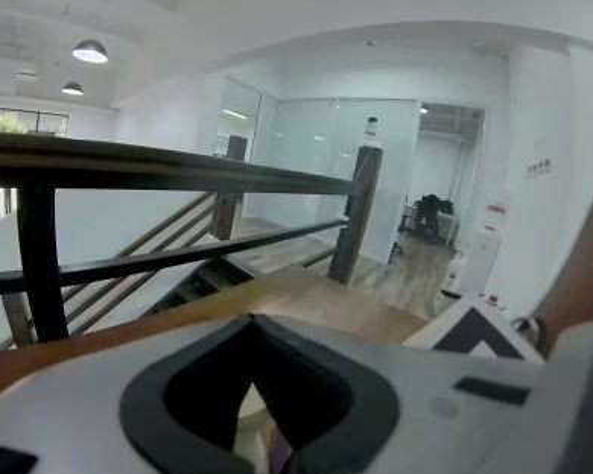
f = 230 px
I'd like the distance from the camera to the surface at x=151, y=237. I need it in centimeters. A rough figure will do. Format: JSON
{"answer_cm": 177}

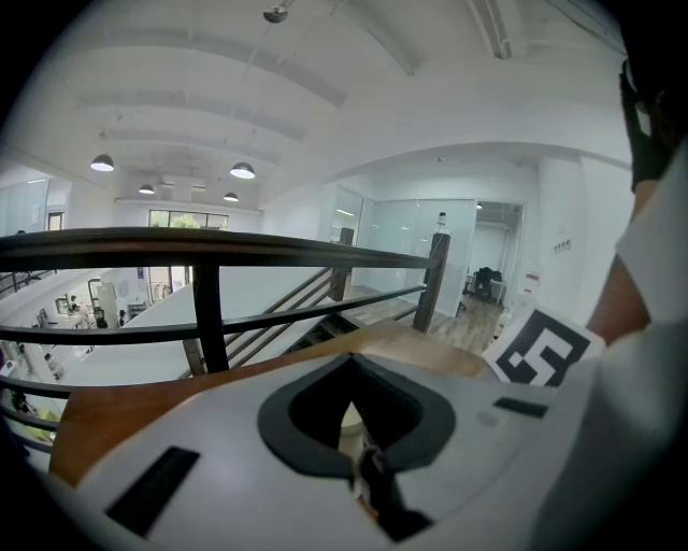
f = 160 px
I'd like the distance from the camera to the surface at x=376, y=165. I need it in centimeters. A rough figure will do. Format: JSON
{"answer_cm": 195}

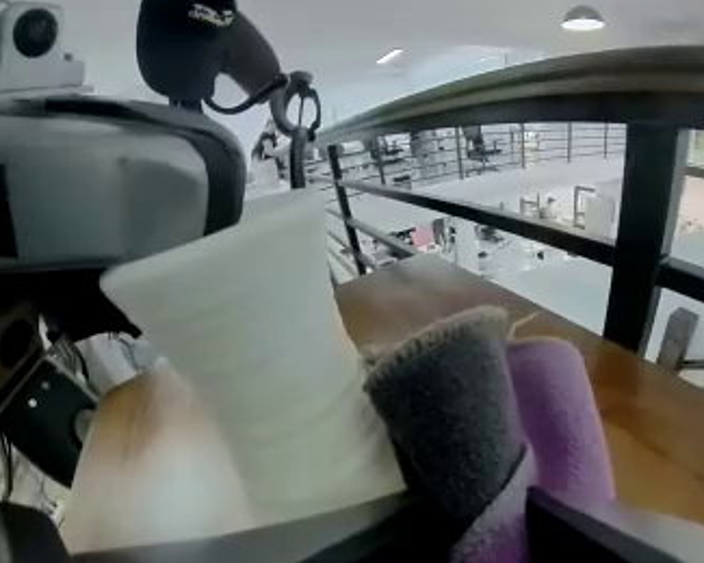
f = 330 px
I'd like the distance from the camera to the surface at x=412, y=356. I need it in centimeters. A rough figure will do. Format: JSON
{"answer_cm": 9}

